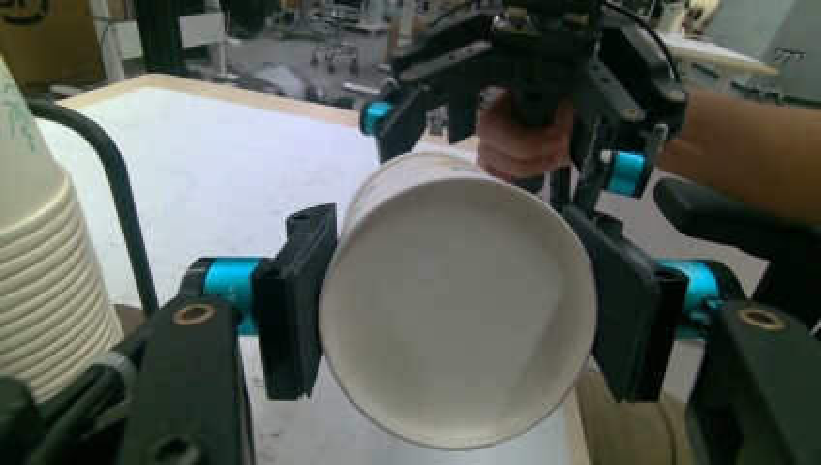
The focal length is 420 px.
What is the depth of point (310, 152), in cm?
45.8
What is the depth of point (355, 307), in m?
0.082
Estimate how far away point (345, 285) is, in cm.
8.2
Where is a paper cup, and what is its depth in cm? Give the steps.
Location: (457, 316)
Edge pixels: (331, 265), (587, 350)
Apparent span = sqrt((587 - 331)^2 + (350 - 265)^2) = 270 px
Real span: about 5.3 cm
Distance = focal length * real span / apparent span = 420 * 5.3 / 270 = 8.2 cm
